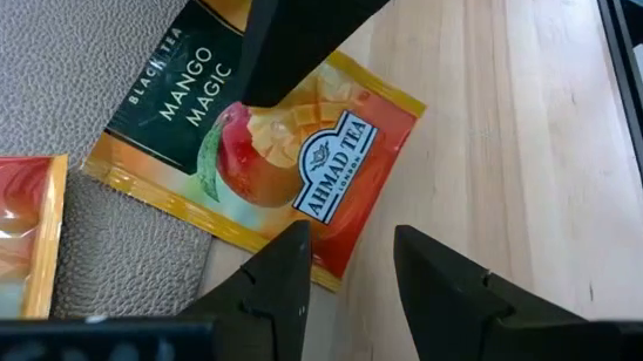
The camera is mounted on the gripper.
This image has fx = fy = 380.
The distance from the camera to the spot at pixel (510, 86) is 15.9 centimeters.
The distance from the camera to the spot at pixel (610, 295) is 13.6 centimeters.
The distance from the camera to the spot at pixel (295, 106) is 10.7 centimeters.
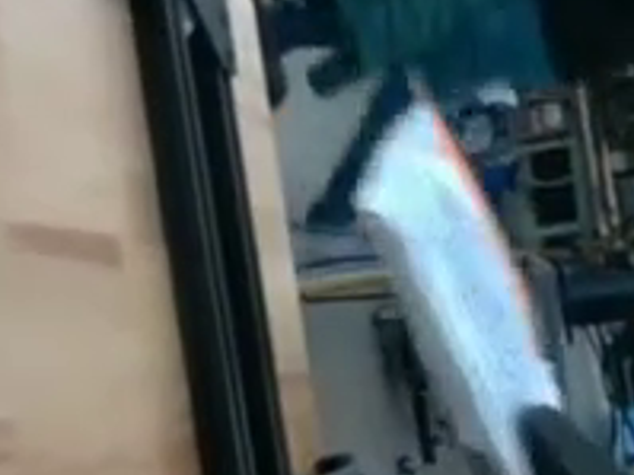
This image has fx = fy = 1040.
The distance from the camera to the spot at pixel (20, 49) is 44.3 centimeters.
The distance from the camera to the spot at pixel (246, 180) is 61.1 centimeters.
The distance from the camera to the spot at pixel (125, 240) is 49.1 centimeters.
